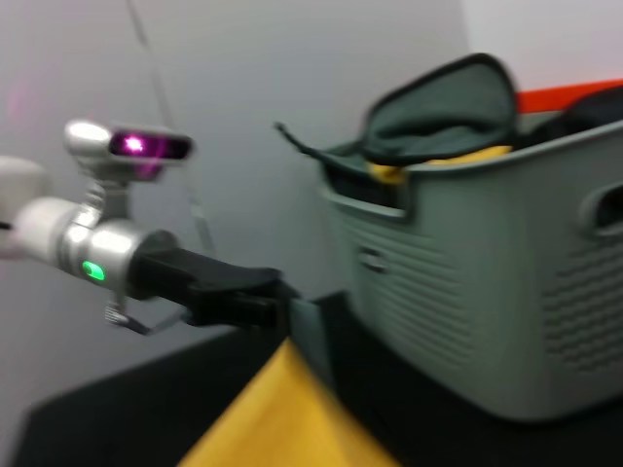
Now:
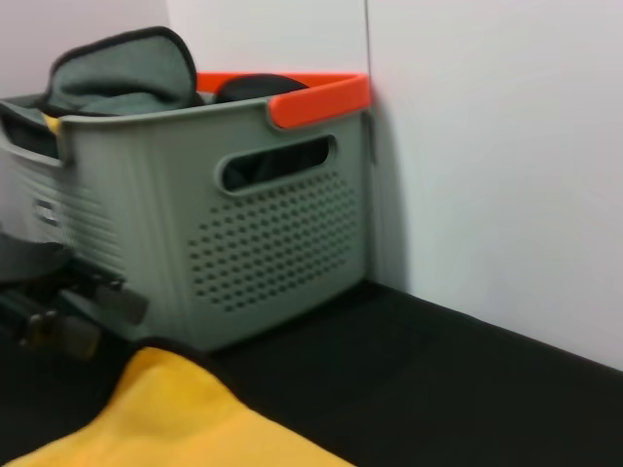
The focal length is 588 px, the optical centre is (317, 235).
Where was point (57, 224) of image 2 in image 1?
[385, 271]
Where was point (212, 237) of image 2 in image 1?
[574, 286]
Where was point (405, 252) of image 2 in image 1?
out of view
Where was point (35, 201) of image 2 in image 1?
[358, 249]
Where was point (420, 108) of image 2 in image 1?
out of view
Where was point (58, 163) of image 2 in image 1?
[399, 213]
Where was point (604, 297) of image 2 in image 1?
out of view
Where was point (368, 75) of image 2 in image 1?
out of view
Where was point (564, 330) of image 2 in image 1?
out of view
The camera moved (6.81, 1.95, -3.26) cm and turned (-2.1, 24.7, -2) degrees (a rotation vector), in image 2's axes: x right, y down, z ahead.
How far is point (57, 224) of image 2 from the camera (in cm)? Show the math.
Same point in image 1: (385, 271)
Lens distortion: small
Corrected for the turn = (385, 271) rotated by (2.1, -24.7, 2) degrees = (124, 248)
Parallax in x = 124 - 57 = 67 px
Pixels from centre = 124 - 317 = -193 px
Depth = (focal length · move right - pixels from centre · move ahead) / parallax = (588 · 6.81 - (-193) · (-3.26)) / 67 = (4004.28 - 629.18) / 67 = 3375.1 / 67 = 50.4 cm
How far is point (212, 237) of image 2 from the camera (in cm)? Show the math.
Same point in image 1: (574, 286)
Lens distortion: small
Corrected for the turn = (574, 286) rotated by (2.1, -24.7, 2) degrees = (304, 265)
Parallax in x = 304 - 212 = 92 px
Pixels from centre = 304 - 317 = -13 px
Depth = (focal length · move right - pixels from centre · move ahead) / parallax = (588 · 6.81 - (-13) · (-3.26)) / 92 = (4004.28 - 42.38) / 92 = 3961.9 / 92 = 43.1 cm
